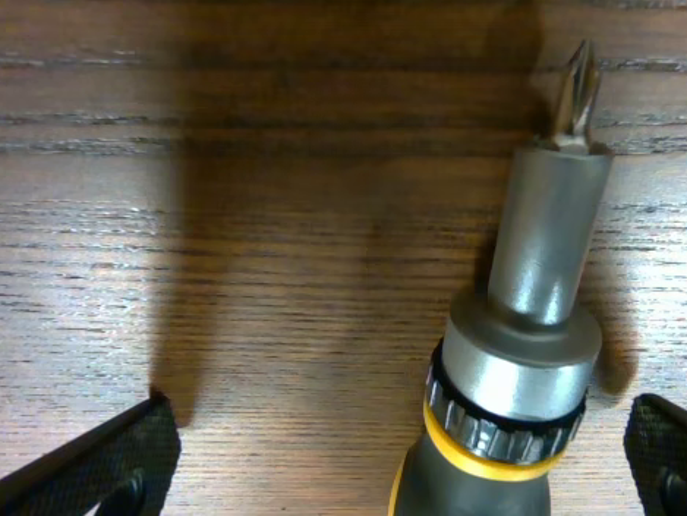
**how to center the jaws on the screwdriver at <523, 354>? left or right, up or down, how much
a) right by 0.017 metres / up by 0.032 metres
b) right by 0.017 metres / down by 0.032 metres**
a) right by 0.017 metres / up by 0.032 metres

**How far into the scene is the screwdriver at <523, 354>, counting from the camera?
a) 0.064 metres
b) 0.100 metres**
a) 0.064 metres

